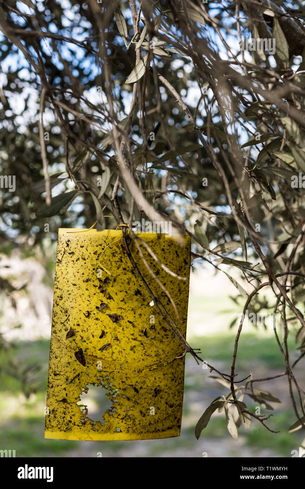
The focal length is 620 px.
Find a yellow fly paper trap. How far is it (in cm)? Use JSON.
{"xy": [115, 338], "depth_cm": 73.7}
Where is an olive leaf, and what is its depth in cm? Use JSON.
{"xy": [280, 43], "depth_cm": 72.0}
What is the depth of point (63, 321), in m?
0.744
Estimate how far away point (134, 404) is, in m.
0.740
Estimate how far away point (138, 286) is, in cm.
74.1
